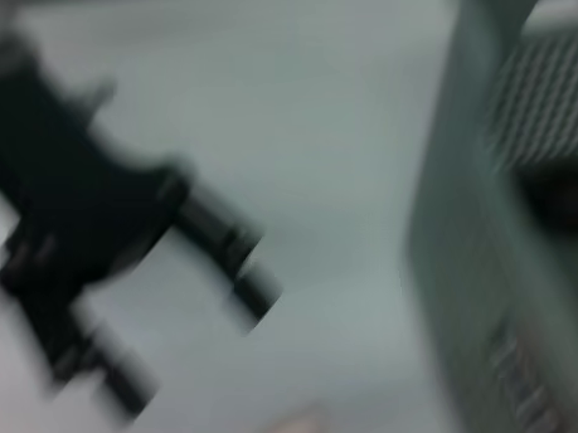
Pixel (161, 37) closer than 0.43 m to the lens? no
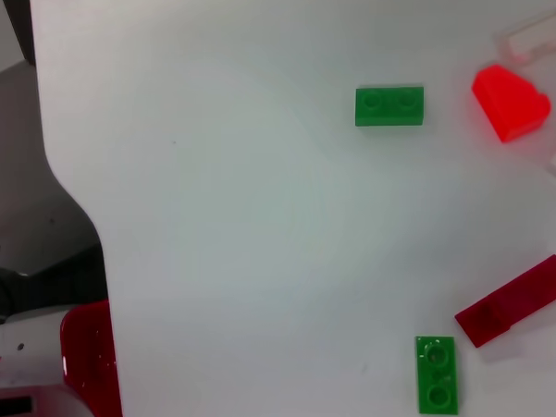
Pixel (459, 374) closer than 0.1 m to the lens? no
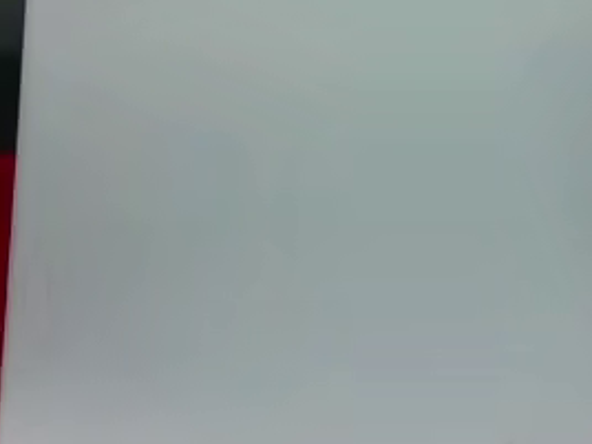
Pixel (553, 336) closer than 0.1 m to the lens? no
